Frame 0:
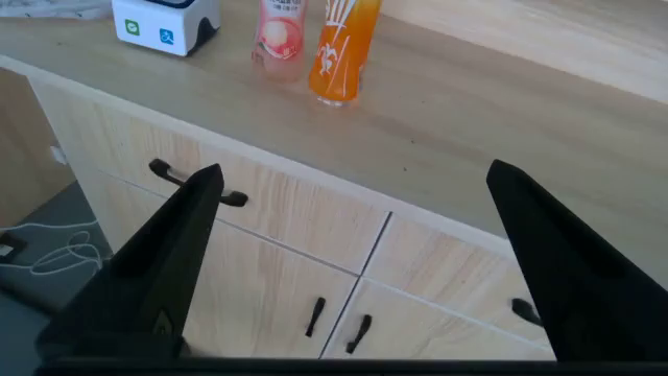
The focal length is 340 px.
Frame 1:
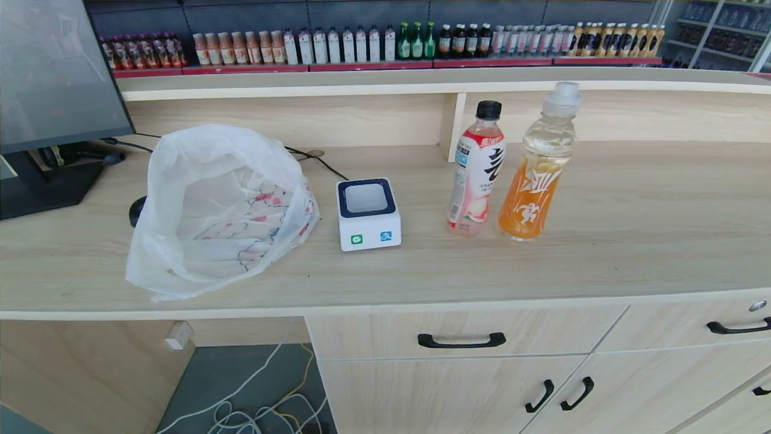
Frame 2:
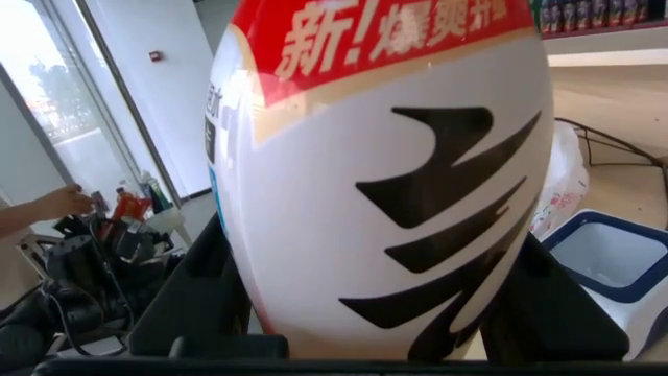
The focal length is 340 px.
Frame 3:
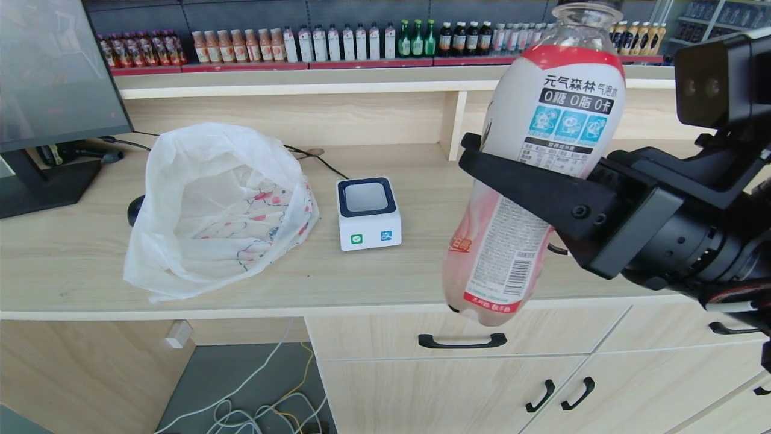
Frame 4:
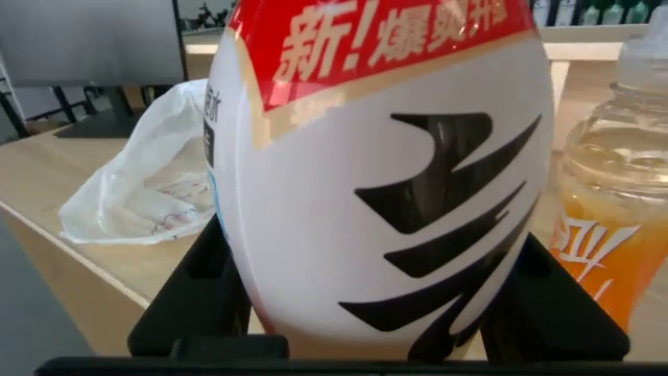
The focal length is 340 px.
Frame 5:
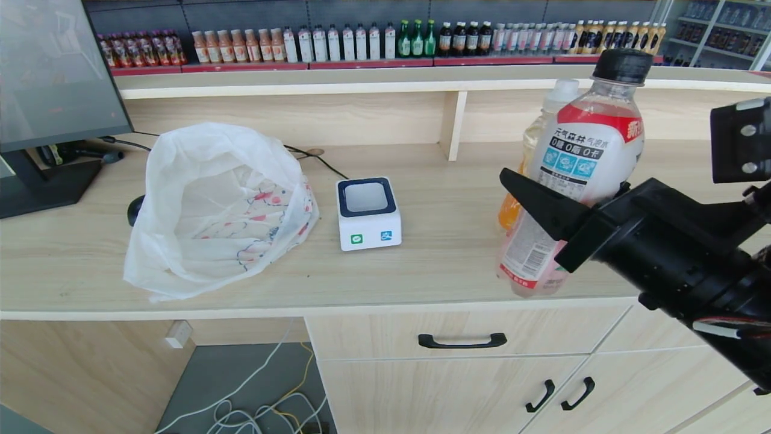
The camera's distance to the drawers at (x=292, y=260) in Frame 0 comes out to forty-eight centimetres.
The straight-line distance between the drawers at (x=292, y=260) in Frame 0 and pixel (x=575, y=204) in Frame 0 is thirty-six centimetres.
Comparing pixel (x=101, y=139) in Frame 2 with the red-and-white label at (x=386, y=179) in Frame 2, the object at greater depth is pixel (x=101, y=139) in Frame 2.
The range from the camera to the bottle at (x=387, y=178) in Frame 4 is six centimetres.
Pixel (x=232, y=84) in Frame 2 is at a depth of six centimetres.
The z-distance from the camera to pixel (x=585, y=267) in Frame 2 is twenty-nine centimetres.
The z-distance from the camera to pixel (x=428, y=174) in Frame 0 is thirty-eight centimetres.
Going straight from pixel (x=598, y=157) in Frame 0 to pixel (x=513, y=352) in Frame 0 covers thirty centimetres.
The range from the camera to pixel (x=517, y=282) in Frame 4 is eight centimetres.
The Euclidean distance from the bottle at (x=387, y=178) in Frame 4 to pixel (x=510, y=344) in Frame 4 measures five centimetres.
